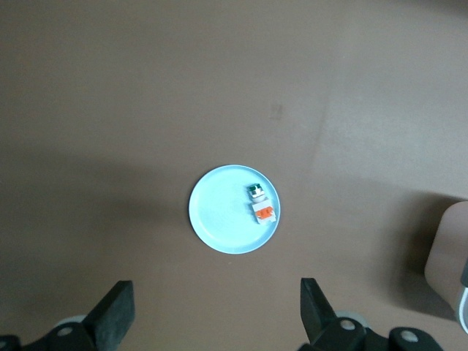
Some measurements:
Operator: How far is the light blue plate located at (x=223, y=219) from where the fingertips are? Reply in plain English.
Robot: Around 16.9 inches to the light blue plate located at (x=223, y=219).
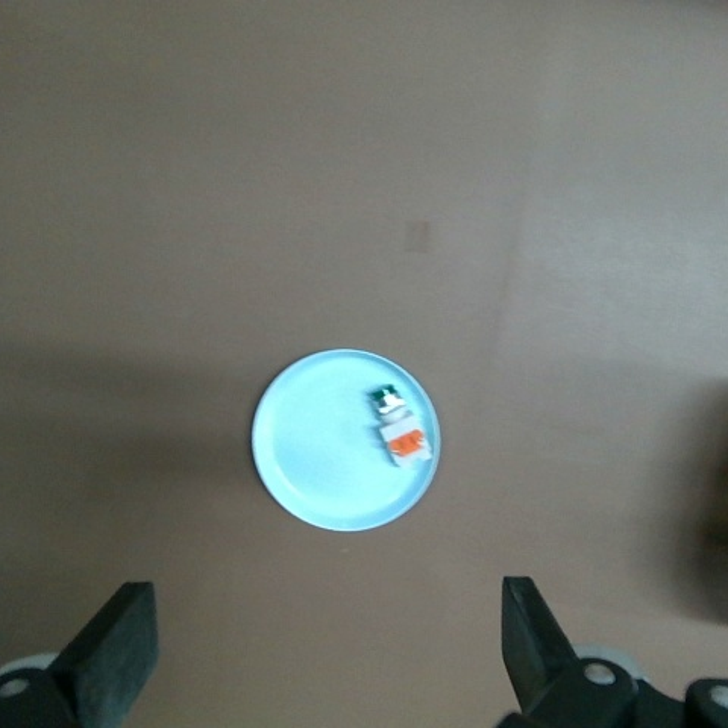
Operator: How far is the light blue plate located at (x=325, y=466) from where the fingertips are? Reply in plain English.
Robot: Around 17.3 inches to the light blue plate located at (x=325, y=466).
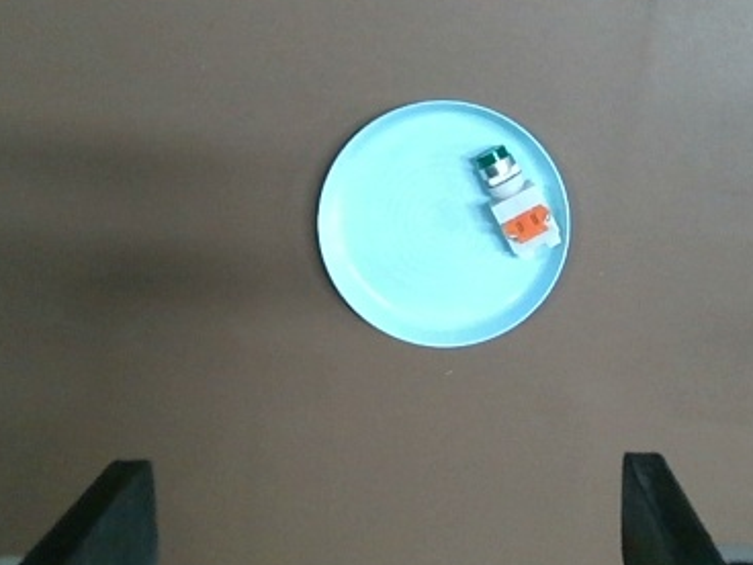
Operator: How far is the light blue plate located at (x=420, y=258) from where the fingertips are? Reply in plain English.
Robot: Around 17.1 inches to the light blue plate located at (x=420, y=258).
